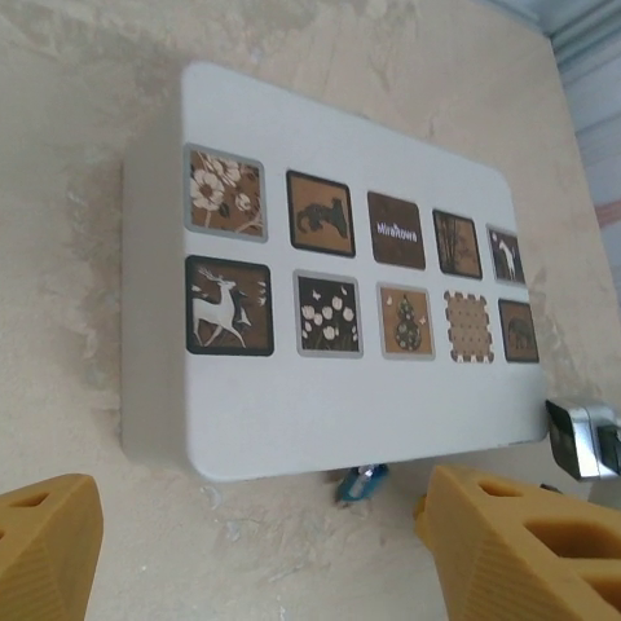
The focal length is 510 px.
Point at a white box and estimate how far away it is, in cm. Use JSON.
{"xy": [351, 427], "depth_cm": 22.2}
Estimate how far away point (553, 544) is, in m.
0.071
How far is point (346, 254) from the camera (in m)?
0.242
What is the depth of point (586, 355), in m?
0.521
